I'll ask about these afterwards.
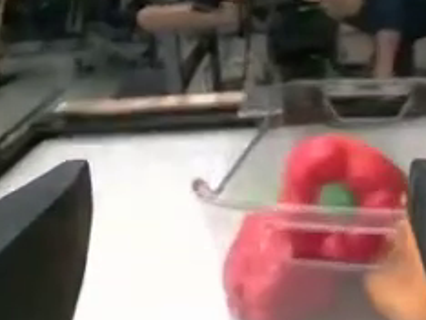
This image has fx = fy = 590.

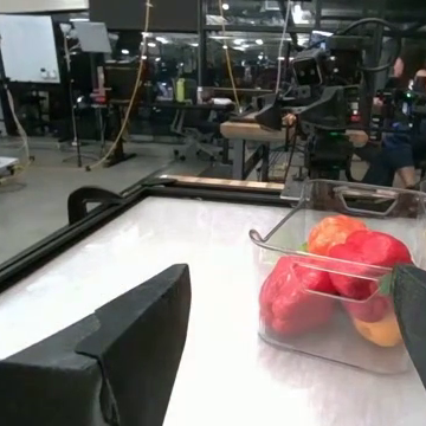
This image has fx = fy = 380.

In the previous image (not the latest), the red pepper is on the right.
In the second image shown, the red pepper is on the right.
